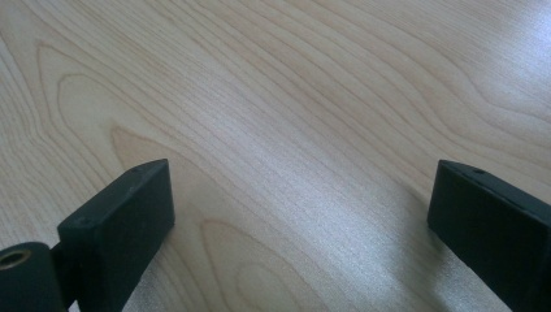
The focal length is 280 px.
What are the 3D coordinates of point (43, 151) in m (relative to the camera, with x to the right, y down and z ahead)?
(-0.093, -0.002, 0.112)

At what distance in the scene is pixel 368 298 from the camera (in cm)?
8.8

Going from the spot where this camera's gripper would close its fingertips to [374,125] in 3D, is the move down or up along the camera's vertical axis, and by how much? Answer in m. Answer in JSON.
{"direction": "up", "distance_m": 0.019}

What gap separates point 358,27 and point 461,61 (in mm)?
52

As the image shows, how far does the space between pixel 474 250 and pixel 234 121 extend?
9.1 centimetres

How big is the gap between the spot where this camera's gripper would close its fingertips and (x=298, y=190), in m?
0.01

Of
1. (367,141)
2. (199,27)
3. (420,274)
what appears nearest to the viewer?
(420,274)

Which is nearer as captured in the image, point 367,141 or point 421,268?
point 421,268

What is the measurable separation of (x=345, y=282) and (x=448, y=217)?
0.121 ft

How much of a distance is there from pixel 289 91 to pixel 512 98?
9.8 centimetres

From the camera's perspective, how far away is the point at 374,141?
0.373ft

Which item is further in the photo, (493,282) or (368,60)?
(368,60)

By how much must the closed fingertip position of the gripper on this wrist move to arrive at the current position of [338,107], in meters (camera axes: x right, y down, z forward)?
(0.018, -0.027, 0.009)

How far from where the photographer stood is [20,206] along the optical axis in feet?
0.34

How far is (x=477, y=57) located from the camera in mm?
134

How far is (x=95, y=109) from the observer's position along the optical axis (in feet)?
0.40

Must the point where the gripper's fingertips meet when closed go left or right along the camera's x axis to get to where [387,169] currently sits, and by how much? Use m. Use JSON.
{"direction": "right", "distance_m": 0.034}

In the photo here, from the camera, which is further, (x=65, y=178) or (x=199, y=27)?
(x=199, y=27)

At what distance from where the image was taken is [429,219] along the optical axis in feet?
0.32

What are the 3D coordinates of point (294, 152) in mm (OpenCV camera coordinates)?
(8, -1, 111)

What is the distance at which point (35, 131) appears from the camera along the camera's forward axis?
0.382 feet

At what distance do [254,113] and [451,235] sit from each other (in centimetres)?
8.2

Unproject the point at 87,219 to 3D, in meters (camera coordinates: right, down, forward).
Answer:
(-0.038, 0.013, 0.057)

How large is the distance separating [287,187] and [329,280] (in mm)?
34

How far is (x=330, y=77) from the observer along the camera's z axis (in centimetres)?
12.9

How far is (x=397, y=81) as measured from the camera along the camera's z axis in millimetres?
128

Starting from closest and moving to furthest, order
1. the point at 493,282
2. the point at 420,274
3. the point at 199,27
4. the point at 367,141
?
the point at 493,282 → the point at 420,274 → the point at 367,141 → the point at 199,27
